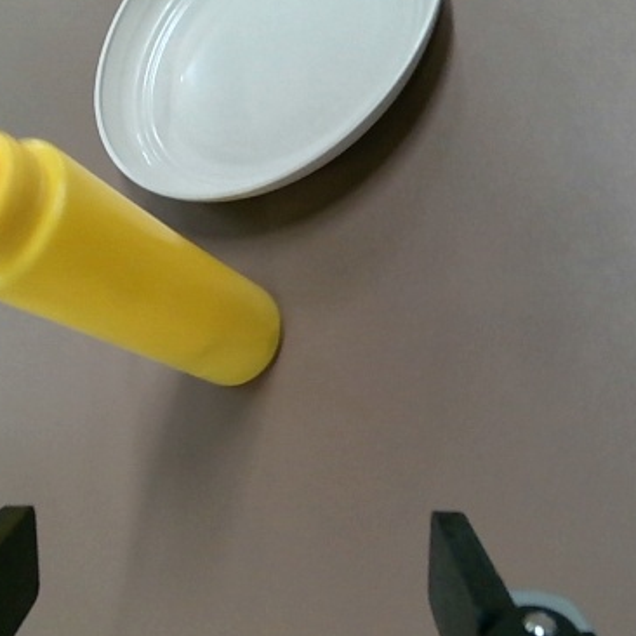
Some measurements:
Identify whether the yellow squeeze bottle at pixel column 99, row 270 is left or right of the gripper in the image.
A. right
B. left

B.

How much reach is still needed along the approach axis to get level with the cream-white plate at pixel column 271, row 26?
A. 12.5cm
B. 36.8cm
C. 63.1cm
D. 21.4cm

D.

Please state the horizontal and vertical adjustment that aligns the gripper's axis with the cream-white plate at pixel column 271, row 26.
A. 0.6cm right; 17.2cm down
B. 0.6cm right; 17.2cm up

B.

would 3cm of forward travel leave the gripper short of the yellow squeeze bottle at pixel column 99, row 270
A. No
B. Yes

B.

